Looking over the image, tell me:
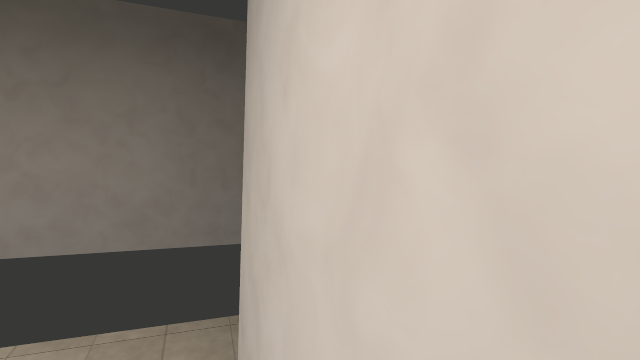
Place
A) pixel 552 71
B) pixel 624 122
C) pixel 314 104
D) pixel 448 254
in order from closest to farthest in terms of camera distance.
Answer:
pixel 624 122 → pixel 552 71 → pixel 448 254 → pixel 314 104

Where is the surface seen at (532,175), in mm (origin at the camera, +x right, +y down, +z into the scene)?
(153, -3, 236)

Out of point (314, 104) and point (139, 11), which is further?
point (139, 11)

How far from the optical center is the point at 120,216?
4748mm

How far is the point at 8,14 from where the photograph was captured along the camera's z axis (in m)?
3.910

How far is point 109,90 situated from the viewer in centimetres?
440.3

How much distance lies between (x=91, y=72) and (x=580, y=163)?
5357mm

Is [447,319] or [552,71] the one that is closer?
[552,71]

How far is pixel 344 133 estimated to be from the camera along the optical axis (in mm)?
542

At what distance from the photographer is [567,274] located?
0.214 m

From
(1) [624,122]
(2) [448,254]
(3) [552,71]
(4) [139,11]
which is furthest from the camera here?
(4) [139,11]

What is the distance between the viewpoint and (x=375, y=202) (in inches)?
17.55

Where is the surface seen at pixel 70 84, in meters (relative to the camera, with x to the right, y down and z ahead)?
(-3.236, -1.239, 4.246)

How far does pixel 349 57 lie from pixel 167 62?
4815 mm

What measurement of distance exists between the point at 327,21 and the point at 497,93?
0.438 m

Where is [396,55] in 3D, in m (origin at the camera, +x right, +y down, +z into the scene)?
(0.093, -0.152, 0.399)

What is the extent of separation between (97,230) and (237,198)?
78.39 inches

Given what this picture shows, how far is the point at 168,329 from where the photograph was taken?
3.208m

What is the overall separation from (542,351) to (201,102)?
5.124m

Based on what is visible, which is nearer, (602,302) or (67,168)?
(602,302)

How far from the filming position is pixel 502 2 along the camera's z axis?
26.0 cm

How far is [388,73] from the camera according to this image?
1.365 ft

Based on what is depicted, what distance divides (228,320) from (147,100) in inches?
125.22
